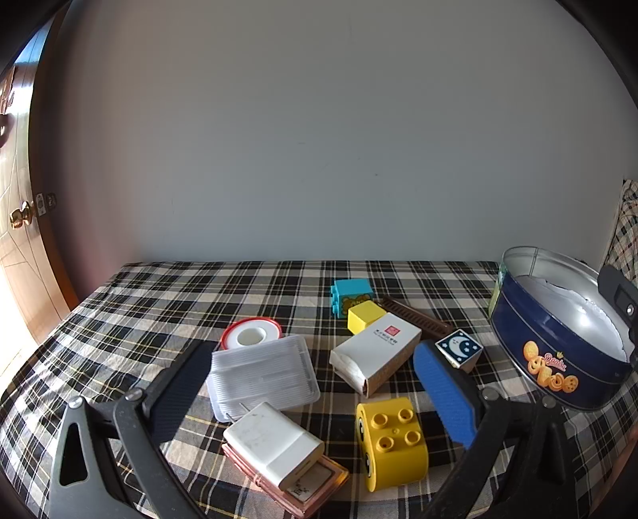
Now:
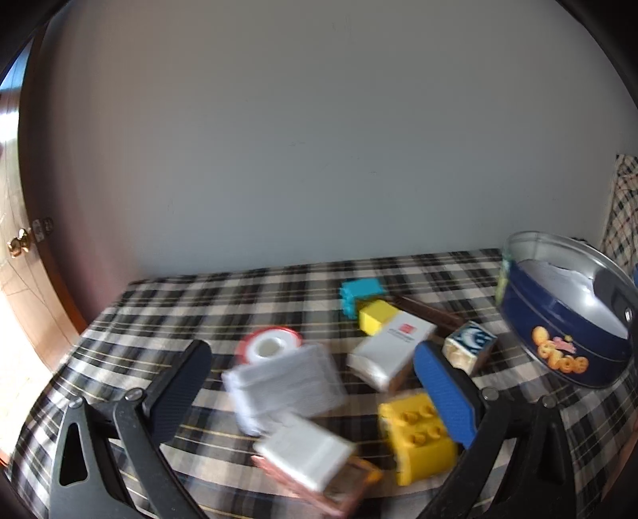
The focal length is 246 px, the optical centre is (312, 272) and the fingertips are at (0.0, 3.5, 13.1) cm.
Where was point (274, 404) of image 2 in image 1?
[248, 393]
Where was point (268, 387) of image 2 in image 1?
[244, 375]
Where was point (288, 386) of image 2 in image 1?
[264, 376]
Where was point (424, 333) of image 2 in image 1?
[411, 337]
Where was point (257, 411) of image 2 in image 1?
[230, 398]
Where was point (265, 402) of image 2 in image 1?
[239, 390]
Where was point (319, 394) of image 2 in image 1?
[296, 388]
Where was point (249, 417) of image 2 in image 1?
[221, 403]
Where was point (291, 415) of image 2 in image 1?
[264, 406]
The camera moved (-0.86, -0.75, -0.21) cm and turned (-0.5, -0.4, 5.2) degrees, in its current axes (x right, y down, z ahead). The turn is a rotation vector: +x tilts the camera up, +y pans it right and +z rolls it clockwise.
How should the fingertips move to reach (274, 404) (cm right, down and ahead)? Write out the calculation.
Match in image 1: (248, 393)
Lens distortion: too large to triangulate
Depth by eye ≈ 16.1 cm
Right of the camera ≈ -2.8 cm
Down from the camera ≈ 9.8 cm
From the fingertips = (right, down, depth) − fingertips = (-2.8, 9.8, 16.1) − (0.0, 3.5, 13.1) = (-2.8, 6.3, 3.0) cm
Between the fingers? no
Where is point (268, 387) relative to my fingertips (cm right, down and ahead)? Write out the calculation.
Match in image 1: (244, 375)
Lens distortion: too large to triangulate
Depth by eye ≈ 16.7 cm
Right of the camera ≈ -3.3 cm
Down from the camera ≈ 8.6 cm
From the fingertips = (right, down, depth) − fingertips = (-3.3, 8.6, 16.7) − (0.0, 3.5, 13.1) = (-3.3, 5.1, 3.6) cm
Between the fingers? no
